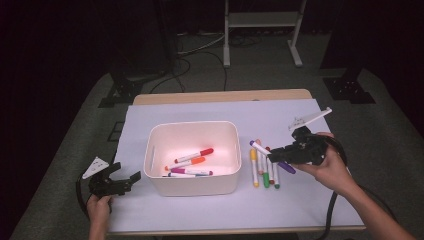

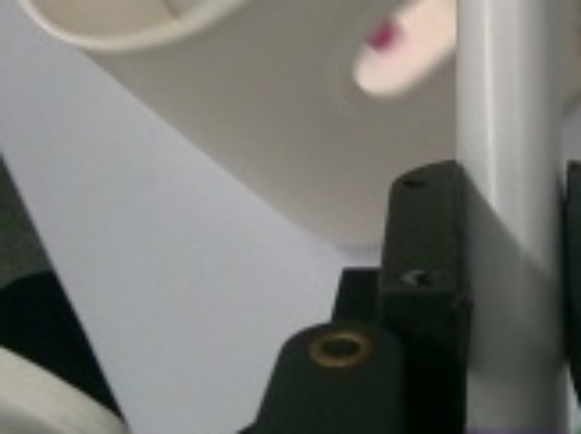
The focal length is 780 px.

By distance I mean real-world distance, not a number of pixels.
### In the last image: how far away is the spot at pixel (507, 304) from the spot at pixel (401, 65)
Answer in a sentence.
The 3D distance between the spot at pixel (401, 65) and the spot at pixel (507, 304) comes to 22.8cm.

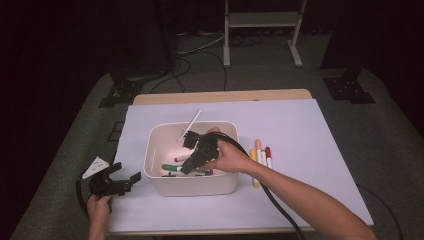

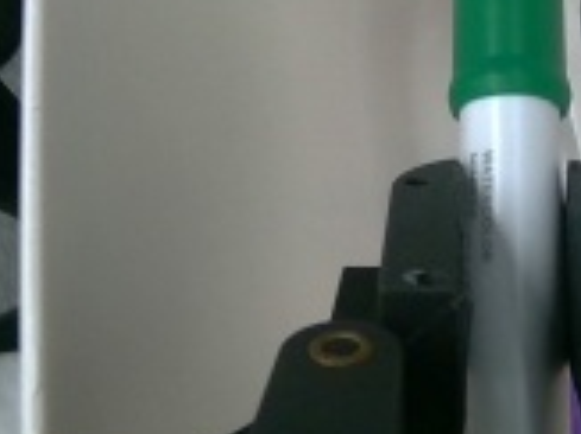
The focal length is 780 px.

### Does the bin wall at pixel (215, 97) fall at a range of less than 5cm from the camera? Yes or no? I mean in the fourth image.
no

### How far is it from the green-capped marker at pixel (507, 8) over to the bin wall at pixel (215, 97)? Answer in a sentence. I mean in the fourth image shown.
Taking depth into account, the green-capped marker at pixel (507, 8) and the bin wall at pixel (215, 97) are 4.7cm apart.

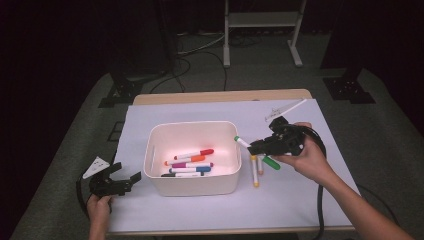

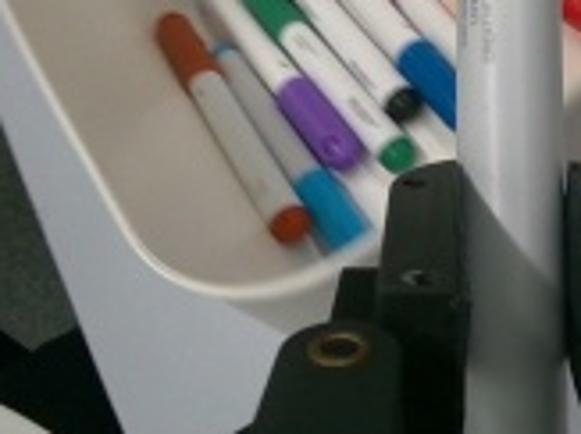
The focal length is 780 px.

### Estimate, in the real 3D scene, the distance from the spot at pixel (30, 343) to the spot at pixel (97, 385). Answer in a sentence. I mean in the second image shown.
The spot at pixel (97, 385) lies at a distance from the spot at pixel (30, 343) of about 5.1cm.

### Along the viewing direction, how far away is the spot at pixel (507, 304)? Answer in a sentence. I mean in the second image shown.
From where the picture was taken, the spot at pixel (507, 304) is about 8.8cm away.

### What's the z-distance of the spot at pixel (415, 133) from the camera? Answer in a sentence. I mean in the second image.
From the lens, the spot at pixel (415, 133) is about 22.3cm away.

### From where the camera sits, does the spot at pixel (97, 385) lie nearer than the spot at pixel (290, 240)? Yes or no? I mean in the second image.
no

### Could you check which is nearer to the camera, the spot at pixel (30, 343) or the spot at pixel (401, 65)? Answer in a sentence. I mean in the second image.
Between the spot at pixel (30, 343) and the spot at pixel (401, 65), the one more in the foreground is the spot at pixel (401, 65).

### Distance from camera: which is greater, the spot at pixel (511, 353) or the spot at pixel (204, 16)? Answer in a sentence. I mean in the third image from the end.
Of the spot at pixel (511, 353) and the spot at pixel (204, 16), the one farther from the camera is the spot at pixel (204, 16).

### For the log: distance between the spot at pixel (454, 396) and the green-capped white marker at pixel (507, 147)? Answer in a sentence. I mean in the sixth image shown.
The straight-line distance between the spot at pixel (454, 396) and the green-capped white marker at pixel (507, 147) is 3.8cm.

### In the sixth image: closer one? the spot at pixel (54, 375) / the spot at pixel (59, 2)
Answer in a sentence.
When the spot at pixel (54, 375) and the spot at pixel (59, 2) are compared by distance to the camera, the closer is the spot at pixel (59, 2).

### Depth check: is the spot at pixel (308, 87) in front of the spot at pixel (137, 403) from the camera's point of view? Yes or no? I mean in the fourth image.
no

